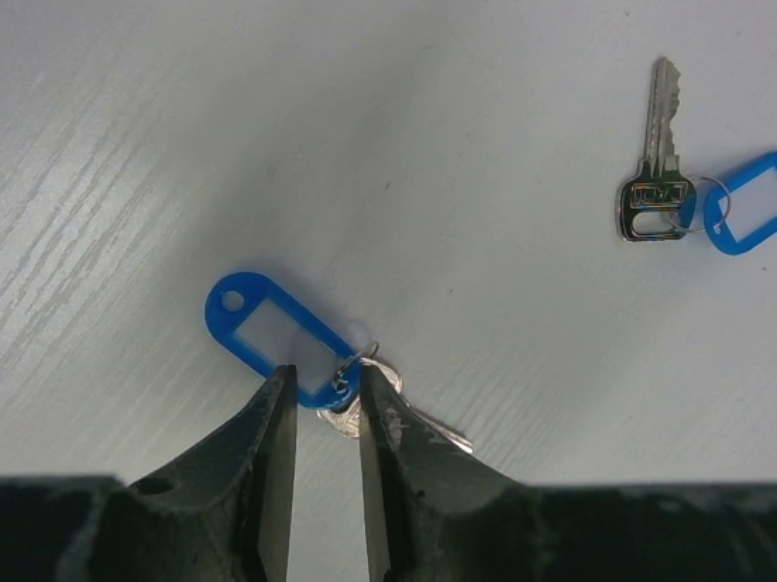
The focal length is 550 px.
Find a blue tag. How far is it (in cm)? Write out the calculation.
Position in the image: (255, 320)
Endpoints: (213, 286), (351, 396)
Size in pixels = sqrt((351 - 213)**2 + (396 - 286)**2) = 176 px
Physical size ~ 5.0 cm
Depth = focal length * physical size / size in pixels = 550 * 5.0 / 176 = 15.6 cm
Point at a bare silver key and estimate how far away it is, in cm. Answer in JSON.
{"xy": [659, 190], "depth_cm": 16.7}
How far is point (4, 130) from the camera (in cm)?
12.6
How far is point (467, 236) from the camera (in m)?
0.158
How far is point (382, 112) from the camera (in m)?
0.145
